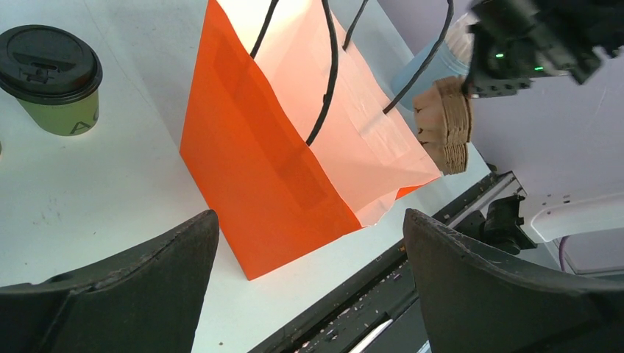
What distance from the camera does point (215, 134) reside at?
32.6 cm

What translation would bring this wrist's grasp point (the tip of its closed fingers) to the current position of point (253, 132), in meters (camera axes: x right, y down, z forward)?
(-0.049, -0.056, 0.116)

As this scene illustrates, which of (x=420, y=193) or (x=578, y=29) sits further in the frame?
(x=420, y=193)

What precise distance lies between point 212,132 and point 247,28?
0.393 feet

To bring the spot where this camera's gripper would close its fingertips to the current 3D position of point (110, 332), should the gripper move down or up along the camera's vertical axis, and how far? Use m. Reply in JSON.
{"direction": "down", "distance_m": 0.017}

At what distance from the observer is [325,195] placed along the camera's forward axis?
0.225 metres

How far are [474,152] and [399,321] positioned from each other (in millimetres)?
482

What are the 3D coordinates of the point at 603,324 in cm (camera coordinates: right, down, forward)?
(4.6, 2.4, 5.0)

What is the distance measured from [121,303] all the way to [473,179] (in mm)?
785

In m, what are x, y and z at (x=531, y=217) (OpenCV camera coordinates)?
(0.334, 0.061, 0.480)

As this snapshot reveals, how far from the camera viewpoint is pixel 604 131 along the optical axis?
64.6cm

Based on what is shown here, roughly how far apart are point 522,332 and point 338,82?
0.246m

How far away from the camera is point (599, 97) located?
63.5 centimetres

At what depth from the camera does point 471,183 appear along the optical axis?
0.727m

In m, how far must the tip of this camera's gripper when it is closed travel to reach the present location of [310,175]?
0.082

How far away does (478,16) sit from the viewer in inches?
12.64

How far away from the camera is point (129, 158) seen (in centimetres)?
42.1

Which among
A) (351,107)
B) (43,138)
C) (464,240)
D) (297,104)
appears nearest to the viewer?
(464,240)

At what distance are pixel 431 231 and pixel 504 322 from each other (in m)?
0.046

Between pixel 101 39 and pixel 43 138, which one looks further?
pixel 101 39

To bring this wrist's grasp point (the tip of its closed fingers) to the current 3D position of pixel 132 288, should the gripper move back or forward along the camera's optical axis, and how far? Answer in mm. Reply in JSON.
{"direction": "back", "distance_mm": 71}

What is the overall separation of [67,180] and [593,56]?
0.586 meters

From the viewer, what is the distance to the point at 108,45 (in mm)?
468

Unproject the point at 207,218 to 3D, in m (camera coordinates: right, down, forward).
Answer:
(-0.045, 0.017, 0.135)

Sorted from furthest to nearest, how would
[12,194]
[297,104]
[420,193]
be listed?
[420,193] → [12,194] → [297,104]

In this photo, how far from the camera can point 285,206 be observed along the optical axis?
0.274 meters

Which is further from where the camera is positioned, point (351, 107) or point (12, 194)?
point (12, 194)
